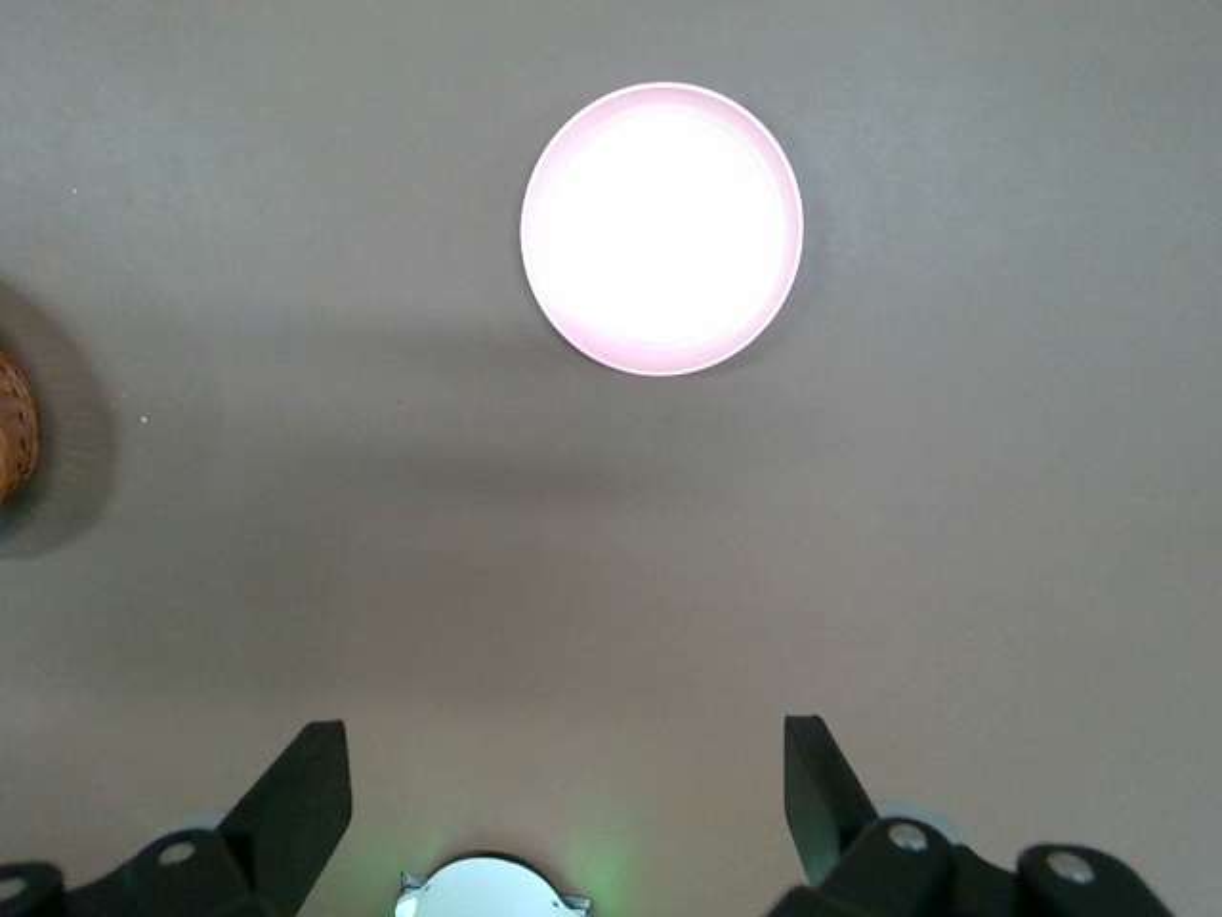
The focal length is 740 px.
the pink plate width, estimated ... 19.6 cm
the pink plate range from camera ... 52.3 cm
